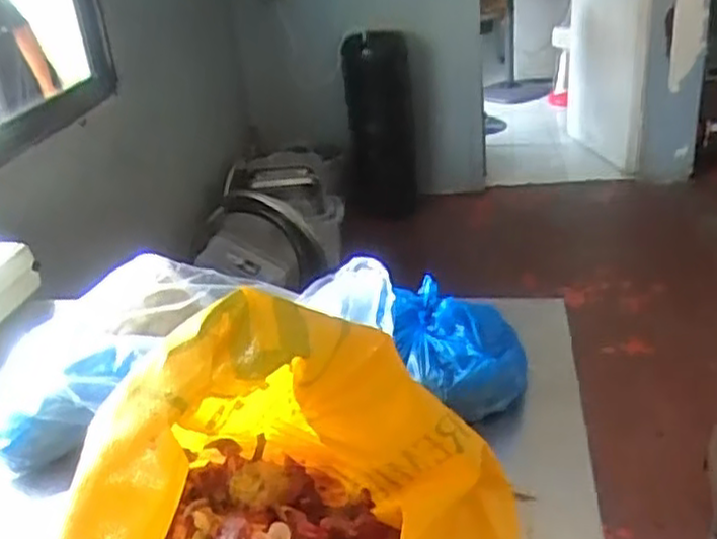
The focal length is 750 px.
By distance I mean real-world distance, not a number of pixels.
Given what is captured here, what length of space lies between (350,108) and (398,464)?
2.508 metres

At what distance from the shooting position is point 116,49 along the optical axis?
2.543m

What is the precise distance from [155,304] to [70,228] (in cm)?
95.8

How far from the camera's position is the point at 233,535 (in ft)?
1.820

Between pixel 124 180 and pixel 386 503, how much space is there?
1.548 m

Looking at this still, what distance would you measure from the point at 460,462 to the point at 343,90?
242.7cm

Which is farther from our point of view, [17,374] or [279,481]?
[17,374]

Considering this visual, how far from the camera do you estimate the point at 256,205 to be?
2.303m

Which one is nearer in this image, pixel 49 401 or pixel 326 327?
pixel 326 327

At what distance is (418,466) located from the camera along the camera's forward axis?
0.517m

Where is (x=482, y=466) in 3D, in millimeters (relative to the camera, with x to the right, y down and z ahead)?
(83, 132, 503)

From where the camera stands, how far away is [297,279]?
8.582 feet

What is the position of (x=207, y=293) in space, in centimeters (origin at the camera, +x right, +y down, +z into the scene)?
(-20.0, 3.1, 99.2)

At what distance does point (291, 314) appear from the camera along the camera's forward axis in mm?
492

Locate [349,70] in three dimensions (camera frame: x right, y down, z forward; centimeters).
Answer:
(-3.3, -75.9, 286.2)

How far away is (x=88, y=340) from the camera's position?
94.9cm

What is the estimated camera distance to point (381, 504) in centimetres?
53.9

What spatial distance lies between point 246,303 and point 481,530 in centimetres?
21.8

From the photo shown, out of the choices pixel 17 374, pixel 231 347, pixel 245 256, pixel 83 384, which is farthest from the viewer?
pixel 245 256

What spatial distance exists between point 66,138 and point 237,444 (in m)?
1.380

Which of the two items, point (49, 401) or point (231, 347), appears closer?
point (231, 347)

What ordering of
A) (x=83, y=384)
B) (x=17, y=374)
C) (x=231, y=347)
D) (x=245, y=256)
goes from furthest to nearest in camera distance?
(x=245, y=256) → (x=17, y=374) → (x=83, y=384) → (x=231, y=347)

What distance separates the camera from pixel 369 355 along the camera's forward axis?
497 mm
